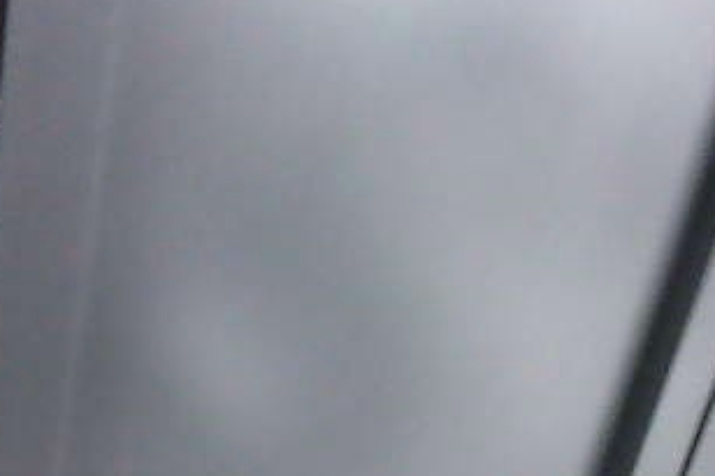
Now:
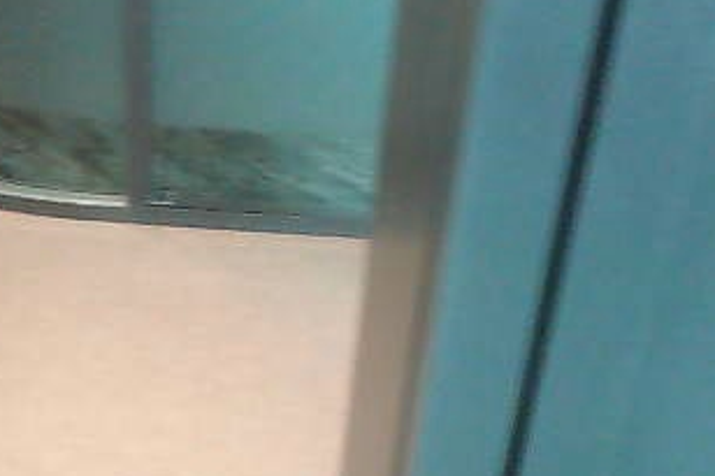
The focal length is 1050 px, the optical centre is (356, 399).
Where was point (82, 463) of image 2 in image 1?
out of view
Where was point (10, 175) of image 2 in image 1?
out of view
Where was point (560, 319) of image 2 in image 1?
out of view
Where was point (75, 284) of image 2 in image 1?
out of view
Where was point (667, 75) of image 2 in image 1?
out of view
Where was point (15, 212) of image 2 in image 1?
out of view
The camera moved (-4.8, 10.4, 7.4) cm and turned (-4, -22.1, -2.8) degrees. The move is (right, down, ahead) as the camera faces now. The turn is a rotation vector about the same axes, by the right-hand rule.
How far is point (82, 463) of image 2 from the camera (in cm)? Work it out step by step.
In image 1: out of view, so can't triangulate
Estimated depth ≈ 166.2 cm
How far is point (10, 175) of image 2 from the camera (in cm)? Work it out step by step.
In image 1: out of view, so can't triangulate
Estimated depth ≈ 259.1 cm
